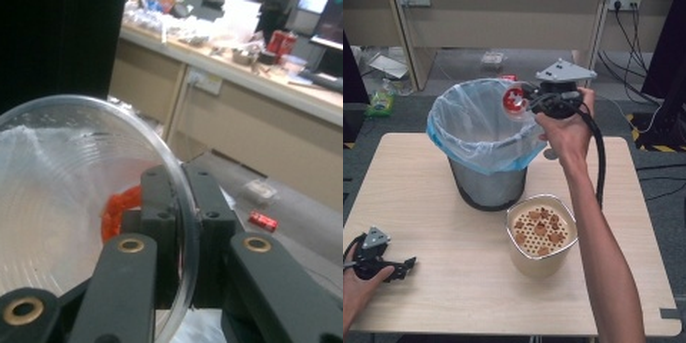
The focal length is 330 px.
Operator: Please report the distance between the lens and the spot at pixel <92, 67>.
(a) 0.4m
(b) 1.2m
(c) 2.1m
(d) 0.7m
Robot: (b)
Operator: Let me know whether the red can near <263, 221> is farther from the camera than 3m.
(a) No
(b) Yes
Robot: (a)
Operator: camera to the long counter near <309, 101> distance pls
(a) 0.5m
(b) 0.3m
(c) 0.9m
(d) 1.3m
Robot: (d)
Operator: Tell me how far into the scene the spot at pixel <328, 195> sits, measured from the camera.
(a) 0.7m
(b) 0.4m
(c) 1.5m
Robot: (c)
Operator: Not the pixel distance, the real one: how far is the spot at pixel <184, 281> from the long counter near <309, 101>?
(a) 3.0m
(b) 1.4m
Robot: (b)
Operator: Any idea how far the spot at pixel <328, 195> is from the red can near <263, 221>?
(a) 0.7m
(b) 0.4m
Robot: (b)
